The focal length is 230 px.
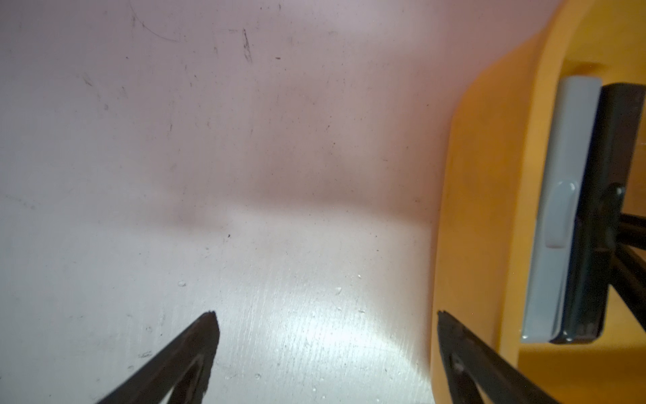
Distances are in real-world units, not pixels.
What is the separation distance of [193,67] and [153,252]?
10.2cm

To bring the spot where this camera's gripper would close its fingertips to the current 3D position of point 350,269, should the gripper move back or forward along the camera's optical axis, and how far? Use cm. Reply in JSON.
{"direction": "forward", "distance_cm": 5.1}

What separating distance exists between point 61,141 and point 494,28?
25.9 cm

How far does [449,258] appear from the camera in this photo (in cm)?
12.5

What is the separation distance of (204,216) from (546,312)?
201mm

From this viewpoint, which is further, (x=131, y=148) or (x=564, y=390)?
(x=564, y=390)

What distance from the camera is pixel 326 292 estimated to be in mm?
146

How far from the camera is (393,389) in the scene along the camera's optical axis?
159 millimetres

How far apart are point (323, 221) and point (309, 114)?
0.061 m

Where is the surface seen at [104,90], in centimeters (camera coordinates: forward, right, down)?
(12.1, -11.8, -5.4)

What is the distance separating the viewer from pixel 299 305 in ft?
0.476

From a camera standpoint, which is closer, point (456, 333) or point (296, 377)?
point (456, 333)

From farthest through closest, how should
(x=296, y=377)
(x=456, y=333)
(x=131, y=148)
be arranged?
(x=296, y=377), (x=131, y=148), (x=456, y=333)

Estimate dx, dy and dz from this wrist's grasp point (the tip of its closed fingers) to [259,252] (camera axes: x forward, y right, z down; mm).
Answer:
(43, -39, -19)

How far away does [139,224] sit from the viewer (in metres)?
0.130

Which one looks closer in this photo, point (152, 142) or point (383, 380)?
point (152, 142)

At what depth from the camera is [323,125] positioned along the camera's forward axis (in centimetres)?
13.5

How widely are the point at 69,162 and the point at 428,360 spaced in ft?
0.821

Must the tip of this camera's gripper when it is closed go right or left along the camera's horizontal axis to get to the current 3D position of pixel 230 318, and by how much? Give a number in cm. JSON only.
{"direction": "left", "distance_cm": 5.8}

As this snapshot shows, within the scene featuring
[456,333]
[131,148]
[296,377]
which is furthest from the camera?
[296,377]

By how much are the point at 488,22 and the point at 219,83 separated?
0.166 m

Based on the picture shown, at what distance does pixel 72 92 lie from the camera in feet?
0.393

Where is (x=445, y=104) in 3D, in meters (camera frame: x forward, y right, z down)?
(0.142, 0.077, -0.055)

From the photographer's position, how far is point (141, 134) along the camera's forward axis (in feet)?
0.411

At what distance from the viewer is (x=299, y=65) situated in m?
0.131

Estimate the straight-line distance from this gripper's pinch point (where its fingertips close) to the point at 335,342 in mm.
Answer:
68

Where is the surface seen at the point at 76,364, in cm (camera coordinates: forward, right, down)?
(13.3, -14.7, 9.2)
